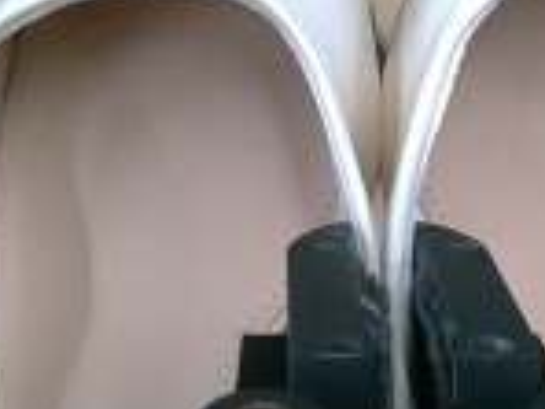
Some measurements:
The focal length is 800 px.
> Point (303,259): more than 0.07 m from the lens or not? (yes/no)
Yes
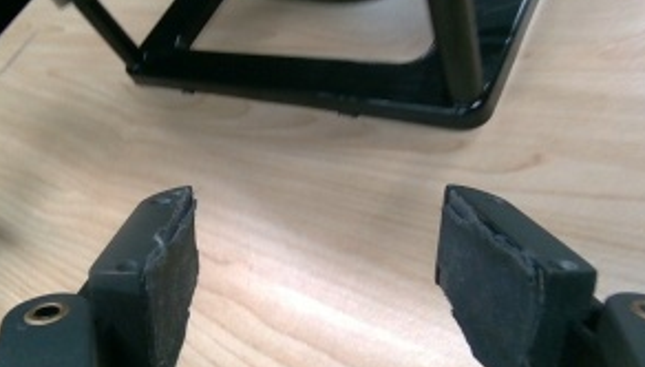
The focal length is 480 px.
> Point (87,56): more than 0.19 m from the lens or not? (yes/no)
Yes
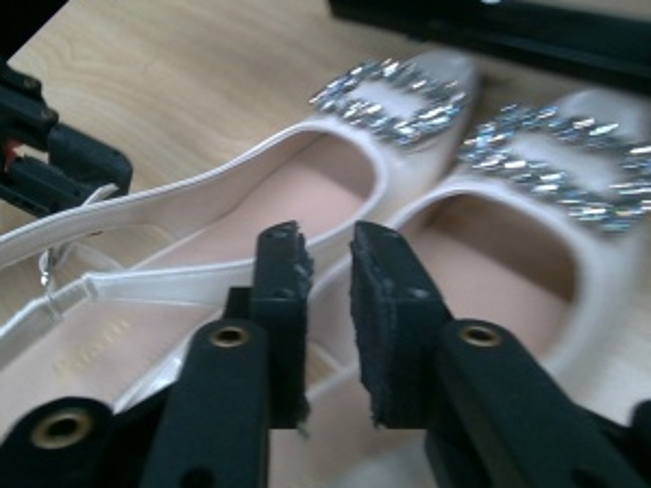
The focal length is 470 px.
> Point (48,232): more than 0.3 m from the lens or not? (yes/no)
No
